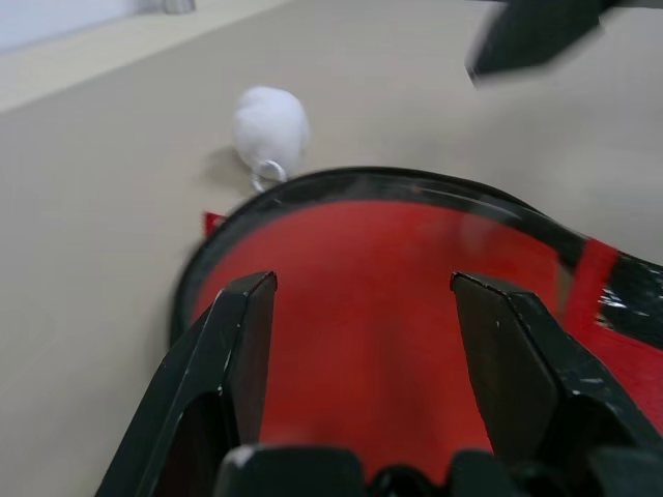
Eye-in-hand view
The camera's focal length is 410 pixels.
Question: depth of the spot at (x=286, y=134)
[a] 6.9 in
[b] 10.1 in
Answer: b

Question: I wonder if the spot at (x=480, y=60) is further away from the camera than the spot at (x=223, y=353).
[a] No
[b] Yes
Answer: b

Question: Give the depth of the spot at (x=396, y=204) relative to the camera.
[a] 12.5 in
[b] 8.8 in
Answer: b

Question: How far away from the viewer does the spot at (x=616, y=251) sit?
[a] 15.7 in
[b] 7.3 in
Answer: b

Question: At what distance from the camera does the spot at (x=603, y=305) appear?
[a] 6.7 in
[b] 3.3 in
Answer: a

